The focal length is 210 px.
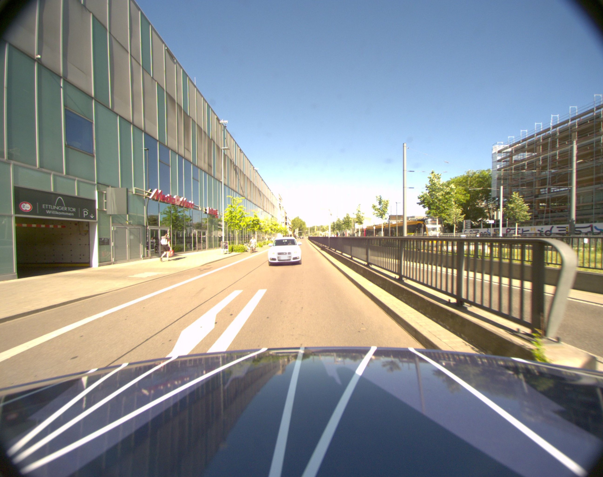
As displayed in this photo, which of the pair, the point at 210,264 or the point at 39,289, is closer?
the point at 39,289

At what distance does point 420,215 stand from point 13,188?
51.4 m

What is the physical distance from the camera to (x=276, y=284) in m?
7.83

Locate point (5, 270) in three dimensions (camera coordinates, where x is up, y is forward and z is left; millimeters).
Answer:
(-1130, 8044, 11305)

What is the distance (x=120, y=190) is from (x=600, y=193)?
192ft

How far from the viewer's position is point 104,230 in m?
12.0

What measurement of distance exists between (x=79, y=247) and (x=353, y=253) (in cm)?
1512

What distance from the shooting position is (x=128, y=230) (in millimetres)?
13774

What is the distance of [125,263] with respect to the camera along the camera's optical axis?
13.5 meters

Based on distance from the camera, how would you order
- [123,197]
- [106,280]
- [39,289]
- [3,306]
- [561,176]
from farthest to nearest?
[561,176]
[123,197]
[106,280]
[39,289]
[3,306]

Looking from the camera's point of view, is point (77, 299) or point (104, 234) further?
point (104, 234)

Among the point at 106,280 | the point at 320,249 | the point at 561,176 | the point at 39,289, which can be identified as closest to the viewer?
the point at 39,289

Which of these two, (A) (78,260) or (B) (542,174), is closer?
(A) (78,260)

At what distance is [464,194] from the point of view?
185 feet

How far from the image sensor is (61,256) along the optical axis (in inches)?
475

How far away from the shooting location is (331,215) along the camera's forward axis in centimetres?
1748

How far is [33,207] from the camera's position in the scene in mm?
8870

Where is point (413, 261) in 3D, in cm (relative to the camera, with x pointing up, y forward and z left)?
(-41, 429, -224)

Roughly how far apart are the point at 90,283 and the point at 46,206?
4328 mm

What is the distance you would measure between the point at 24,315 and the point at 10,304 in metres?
1.45

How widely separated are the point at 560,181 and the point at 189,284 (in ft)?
215

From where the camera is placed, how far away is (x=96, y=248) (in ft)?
38.1

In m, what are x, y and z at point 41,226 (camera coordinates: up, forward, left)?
(0.82, 12.04, 14.82)
